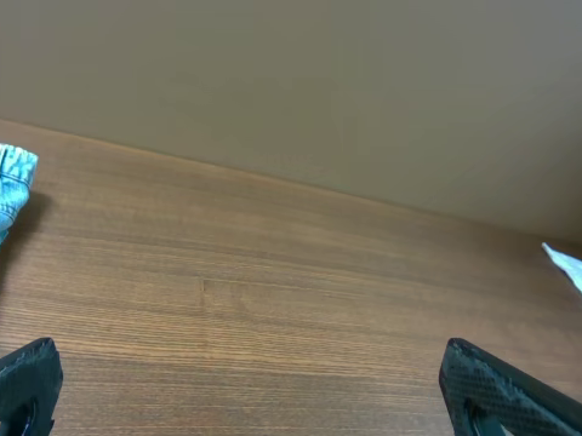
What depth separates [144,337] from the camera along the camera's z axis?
29.5 centimetres

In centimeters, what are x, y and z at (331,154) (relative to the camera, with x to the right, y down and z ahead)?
(6.5, -10.5, 66.0)

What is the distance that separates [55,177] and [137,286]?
0.197 metres

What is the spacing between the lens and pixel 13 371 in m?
0.072

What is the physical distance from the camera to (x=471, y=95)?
2.160ft

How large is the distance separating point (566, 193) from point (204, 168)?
2.396ft

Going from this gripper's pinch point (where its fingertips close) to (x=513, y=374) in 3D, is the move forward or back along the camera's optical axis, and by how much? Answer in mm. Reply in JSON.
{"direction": "back", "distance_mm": 18}

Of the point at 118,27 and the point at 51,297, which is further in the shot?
the point at 118,27

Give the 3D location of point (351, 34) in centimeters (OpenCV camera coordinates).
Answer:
(8.2, -25.6, 55.6)

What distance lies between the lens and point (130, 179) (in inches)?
19.00

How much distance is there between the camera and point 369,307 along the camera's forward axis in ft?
1.437

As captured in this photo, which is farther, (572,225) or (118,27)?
(572,225)

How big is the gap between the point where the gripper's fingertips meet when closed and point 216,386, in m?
0.212

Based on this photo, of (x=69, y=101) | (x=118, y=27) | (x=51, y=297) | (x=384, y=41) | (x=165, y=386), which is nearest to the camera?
(x=165, y=386)

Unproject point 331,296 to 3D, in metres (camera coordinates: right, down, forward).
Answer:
(0.043, 0.084, 0.430)

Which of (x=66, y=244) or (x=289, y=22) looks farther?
(x=289, y=22)

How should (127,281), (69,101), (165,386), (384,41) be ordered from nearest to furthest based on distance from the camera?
(165,386), (127,281), (69,101), (384,41)

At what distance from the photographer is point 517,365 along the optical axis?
1.458 ft

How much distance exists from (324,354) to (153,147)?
397 millimetres

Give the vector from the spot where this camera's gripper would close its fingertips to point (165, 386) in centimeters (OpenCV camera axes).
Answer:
(-7.8, 8.4, 17.2)

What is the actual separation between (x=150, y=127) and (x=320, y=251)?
30.2 cm

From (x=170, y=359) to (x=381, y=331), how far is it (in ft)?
0.715

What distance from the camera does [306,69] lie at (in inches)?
22.39

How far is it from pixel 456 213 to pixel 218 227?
0.532m

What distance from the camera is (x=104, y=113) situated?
53.1 centimetres

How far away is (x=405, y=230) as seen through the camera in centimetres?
65.3

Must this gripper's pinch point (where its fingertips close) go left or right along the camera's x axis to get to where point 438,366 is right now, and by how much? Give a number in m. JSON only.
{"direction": "right", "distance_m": 0.152}
